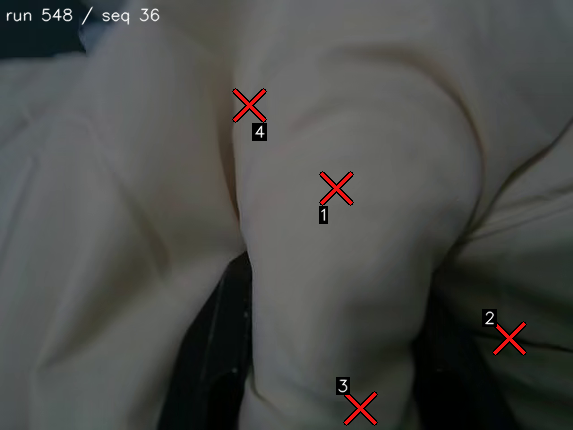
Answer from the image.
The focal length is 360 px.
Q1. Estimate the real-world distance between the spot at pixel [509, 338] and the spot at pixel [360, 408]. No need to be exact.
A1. 43 millimetres.

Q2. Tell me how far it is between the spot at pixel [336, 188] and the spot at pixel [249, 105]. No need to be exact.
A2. 41 millimetres.

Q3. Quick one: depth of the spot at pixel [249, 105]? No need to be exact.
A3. 93 millimetres.

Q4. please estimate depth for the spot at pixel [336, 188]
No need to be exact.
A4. 64 millimetres.

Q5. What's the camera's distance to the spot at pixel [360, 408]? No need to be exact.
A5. 64 millimetres.

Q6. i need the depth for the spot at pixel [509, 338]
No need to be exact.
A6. 83 millimetres.

